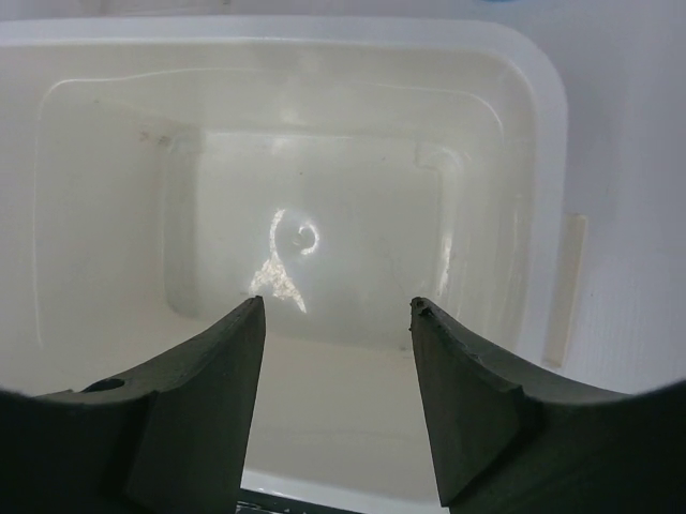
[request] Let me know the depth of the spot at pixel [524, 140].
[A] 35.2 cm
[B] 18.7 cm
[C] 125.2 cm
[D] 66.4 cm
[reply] [B] 18.7 cm
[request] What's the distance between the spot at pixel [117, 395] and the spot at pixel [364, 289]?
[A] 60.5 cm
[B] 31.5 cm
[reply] [B] 31.5 cm
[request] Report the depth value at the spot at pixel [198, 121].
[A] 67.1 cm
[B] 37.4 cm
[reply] [B] 37.4 cm
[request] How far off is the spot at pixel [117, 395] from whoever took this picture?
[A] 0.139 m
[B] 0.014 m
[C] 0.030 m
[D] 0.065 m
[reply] [D] 0.065 m
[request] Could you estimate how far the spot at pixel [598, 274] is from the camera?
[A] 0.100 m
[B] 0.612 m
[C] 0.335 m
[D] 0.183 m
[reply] [C] 0.335 m
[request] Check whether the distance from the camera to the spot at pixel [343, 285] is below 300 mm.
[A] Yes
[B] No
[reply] [B] No
